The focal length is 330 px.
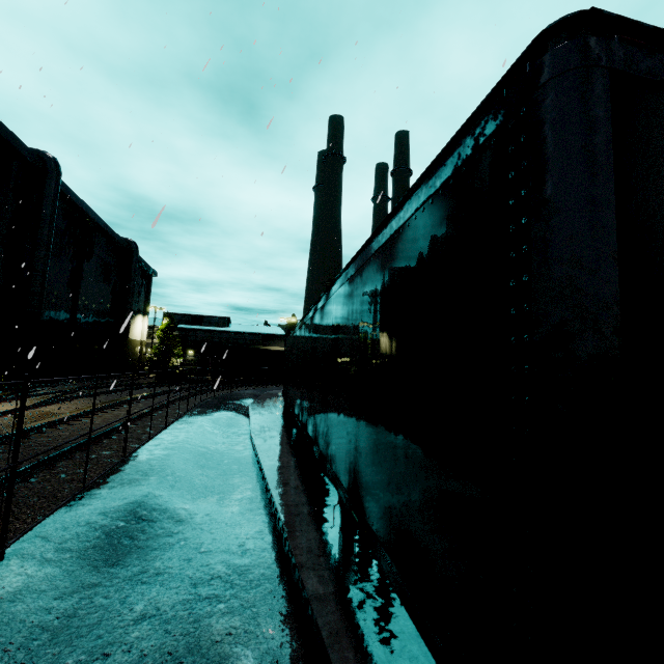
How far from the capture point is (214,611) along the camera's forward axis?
3.82 m

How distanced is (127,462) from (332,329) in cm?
664

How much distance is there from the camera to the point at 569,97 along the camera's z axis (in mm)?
1226

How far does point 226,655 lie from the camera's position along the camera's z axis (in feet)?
10.7

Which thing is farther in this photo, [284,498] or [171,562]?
[284,498]

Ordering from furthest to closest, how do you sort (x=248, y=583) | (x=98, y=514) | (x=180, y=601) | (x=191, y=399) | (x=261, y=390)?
1. (x=261, y=390)
2. (x=191, y=399)
3. (x=98, y=514)
4. (x=248, y=583)
5. (x=180, y=601)

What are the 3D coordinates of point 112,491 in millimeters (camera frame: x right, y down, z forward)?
(-4157, 3017, 6289)

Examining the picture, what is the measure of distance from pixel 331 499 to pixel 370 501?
3529mm

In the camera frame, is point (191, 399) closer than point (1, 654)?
No

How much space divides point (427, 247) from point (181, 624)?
15.1 ft

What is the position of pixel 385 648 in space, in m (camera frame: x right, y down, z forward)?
(0.46, 2.73, 2.86)

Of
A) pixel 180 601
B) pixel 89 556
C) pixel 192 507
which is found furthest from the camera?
pixel 192 507

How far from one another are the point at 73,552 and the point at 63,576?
0.50 meters

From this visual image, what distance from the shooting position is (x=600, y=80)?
121cm

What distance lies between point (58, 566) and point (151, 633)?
1.79m

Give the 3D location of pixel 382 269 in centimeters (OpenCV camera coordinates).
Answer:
(46, -57, 302)

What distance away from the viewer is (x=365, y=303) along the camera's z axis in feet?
11.3

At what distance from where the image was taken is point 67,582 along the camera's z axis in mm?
4066

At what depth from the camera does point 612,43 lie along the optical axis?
4.02 feet

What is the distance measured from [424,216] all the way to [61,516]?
681 cm

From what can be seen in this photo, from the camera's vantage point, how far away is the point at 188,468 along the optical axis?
27.0 ft

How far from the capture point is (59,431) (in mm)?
10250

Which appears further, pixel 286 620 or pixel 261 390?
pixel 261 390
